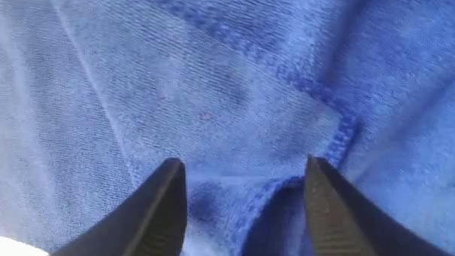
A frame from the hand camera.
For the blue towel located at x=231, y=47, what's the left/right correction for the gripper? Should be 4 millimeters to the left.
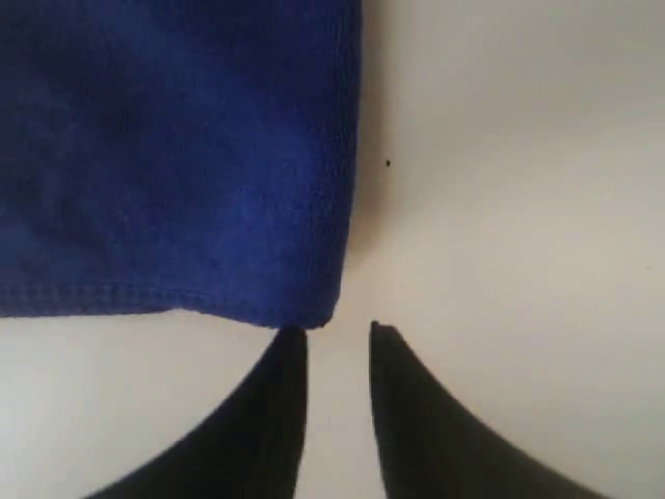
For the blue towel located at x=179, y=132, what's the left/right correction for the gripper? Should be 43 millimeters to the left.
